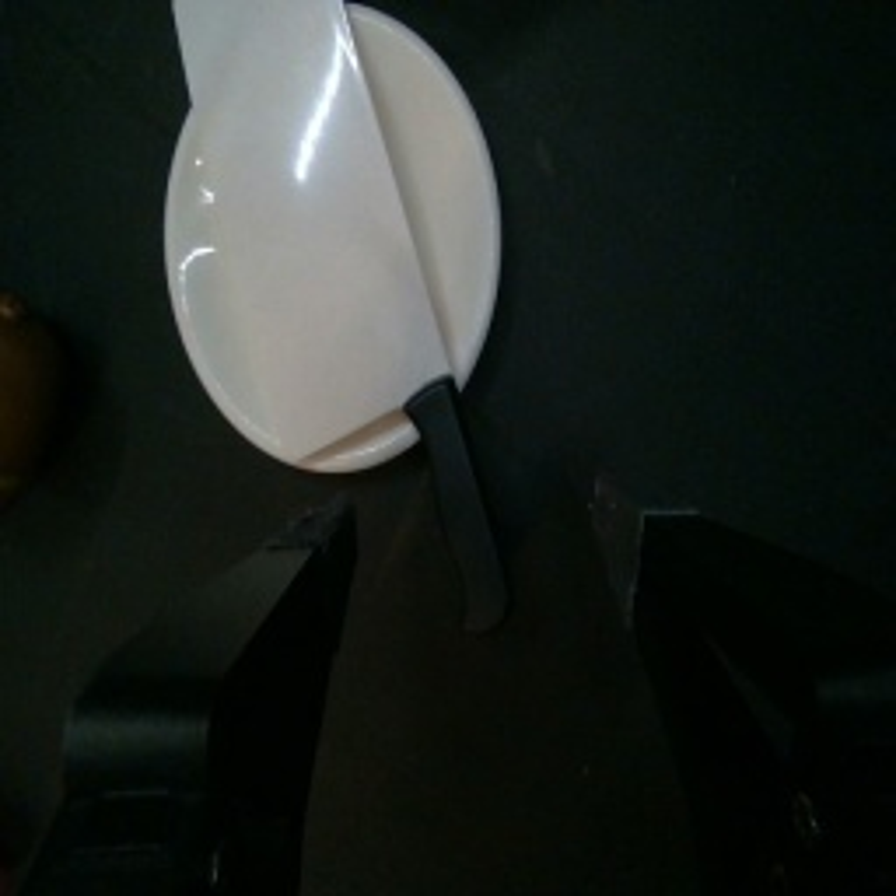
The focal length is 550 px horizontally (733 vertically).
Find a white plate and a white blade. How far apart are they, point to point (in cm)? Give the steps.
White plate: pixel (229, 351), depth ≈ 17.4 cm
White blade: pixel (309, 159), depth ≈ 16.8 cm
Difference across the image ≈ 5.1 cm
Depth difference = 17.4 - 16.8 = 0.6 cm
Total distance = sqrt(difference across the image^2 + depth difference^2) = sqrt(5.1^2 + 0.6^2) = 5.1 cm
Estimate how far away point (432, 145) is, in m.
0.167
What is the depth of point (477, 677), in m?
0.187
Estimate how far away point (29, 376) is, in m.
0.165
